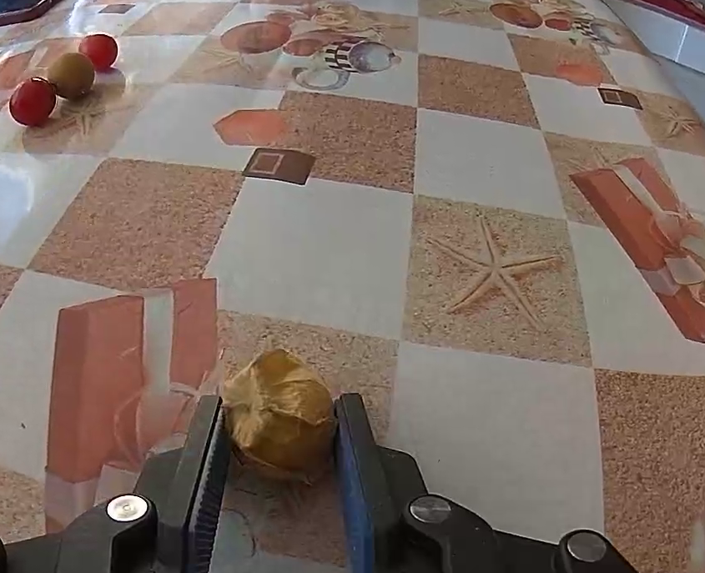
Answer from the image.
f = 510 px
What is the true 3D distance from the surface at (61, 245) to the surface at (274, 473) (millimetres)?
115 mm
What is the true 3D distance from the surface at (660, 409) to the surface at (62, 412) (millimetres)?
176 mm
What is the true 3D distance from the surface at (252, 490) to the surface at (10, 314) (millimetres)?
98 mm
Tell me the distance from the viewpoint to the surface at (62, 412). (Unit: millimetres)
122 mm
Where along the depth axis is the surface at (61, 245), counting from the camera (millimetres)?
160 mm
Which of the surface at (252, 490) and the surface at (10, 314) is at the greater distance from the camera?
the surface at (10, 314)
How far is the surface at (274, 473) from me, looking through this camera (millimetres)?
109 mm
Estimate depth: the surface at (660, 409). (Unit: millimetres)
136 mm
